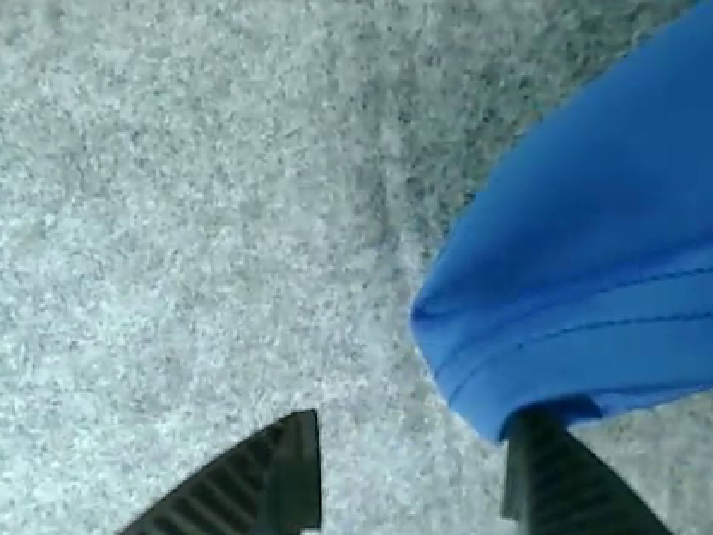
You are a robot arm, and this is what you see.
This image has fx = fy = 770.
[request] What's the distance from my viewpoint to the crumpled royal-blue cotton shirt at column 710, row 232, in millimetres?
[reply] About 139 mm from the camera.
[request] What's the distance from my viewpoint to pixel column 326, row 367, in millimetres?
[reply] About 171 mm from the camera.
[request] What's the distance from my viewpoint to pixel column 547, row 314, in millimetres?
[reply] About 145 mm from the camera.
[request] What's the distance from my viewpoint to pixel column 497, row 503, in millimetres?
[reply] About 171 mm from the camera.
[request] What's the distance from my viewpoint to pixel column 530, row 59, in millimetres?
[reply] About 152 mm from the camera.
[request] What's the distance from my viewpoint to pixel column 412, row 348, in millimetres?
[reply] About 167 mm from the camera.
